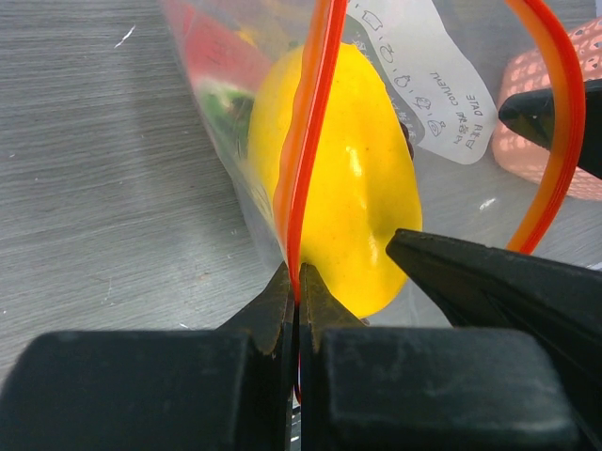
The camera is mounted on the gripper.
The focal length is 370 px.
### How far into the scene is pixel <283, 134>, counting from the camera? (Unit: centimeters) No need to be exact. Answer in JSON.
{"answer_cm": 14}

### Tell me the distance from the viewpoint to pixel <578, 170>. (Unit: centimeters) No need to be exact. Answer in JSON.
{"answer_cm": 40}

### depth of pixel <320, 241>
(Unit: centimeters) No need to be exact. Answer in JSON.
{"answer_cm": 14}

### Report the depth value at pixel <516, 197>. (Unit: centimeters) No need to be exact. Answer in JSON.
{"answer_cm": 51}

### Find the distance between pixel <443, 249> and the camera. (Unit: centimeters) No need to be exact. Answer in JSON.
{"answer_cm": 11}

